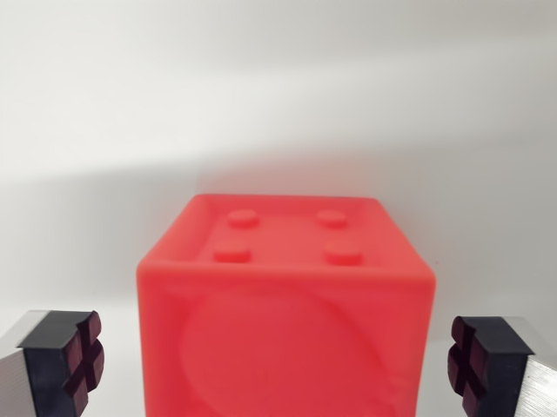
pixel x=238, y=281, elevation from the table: 5.2cm
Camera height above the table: 12.3cm
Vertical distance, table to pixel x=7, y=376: 5.4cm
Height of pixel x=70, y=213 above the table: 0.0cm
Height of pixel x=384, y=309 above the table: 5.1cm
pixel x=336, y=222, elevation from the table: 2.3cm
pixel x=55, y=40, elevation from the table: 0.0cm
